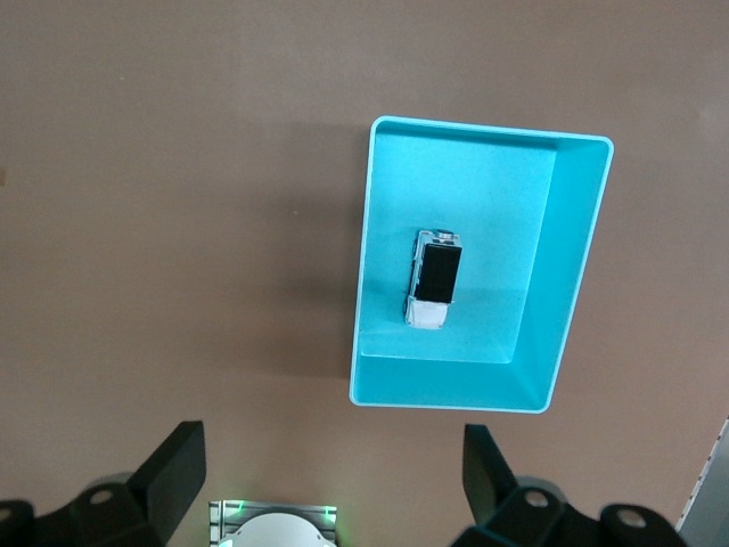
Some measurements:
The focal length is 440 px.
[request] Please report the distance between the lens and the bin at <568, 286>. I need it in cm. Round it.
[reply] 49 centimeters
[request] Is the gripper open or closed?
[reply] The gripper is open, with its two fingers wide apart.
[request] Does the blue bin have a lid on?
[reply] No, the blue bin is open at the top.
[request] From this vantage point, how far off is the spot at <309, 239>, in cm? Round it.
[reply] 55 centimeters
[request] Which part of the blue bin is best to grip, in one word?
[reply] Rim
